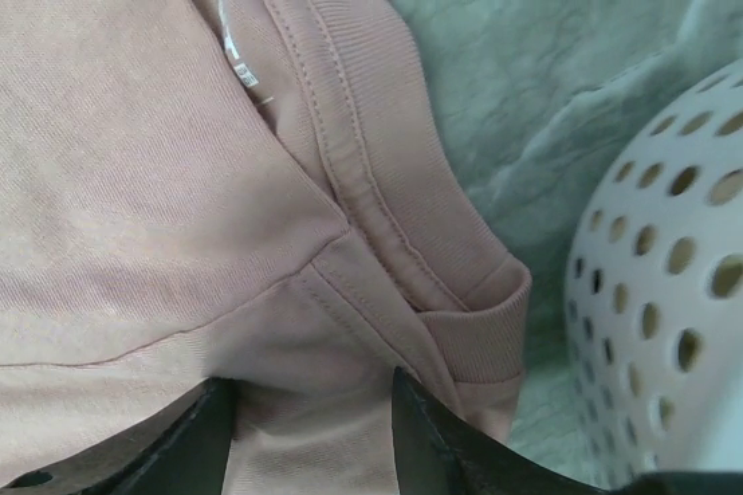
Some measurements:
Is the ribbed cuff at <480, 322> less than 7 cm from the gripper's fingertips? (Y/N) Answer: Y
